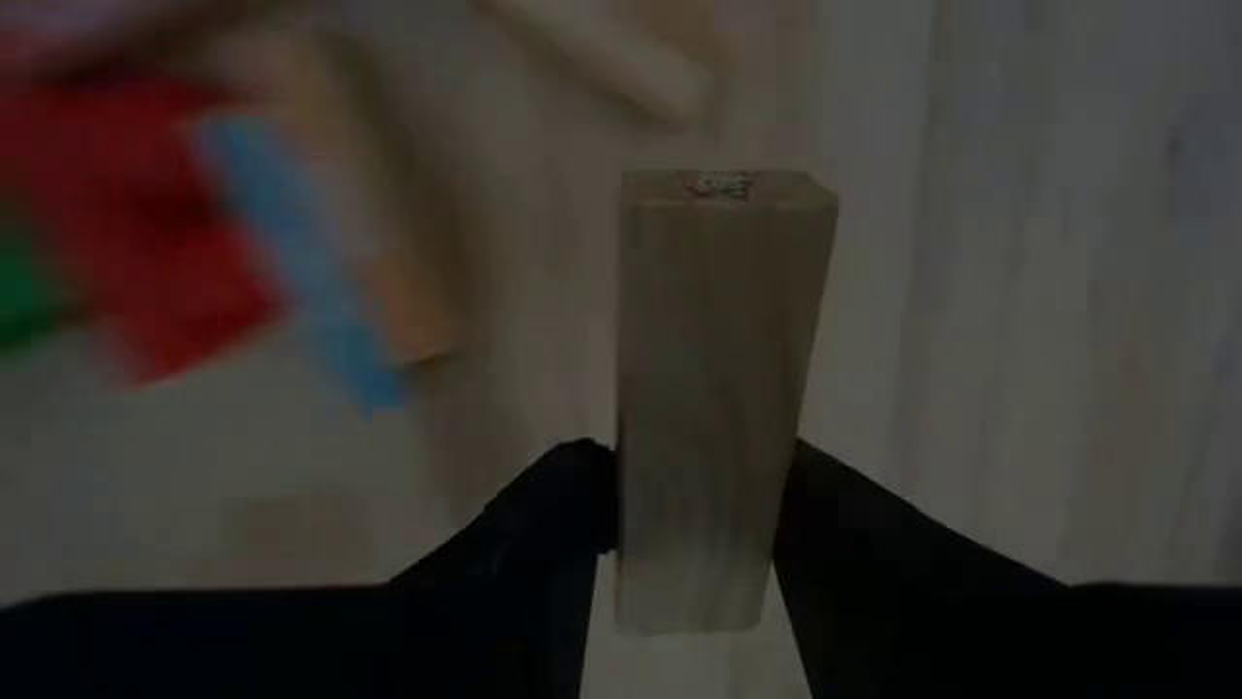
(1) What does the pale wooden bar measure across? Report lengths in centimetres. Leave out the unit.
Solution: 2.4
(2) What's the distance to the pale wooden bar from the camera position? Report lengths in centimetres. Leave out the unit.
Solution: 8.1
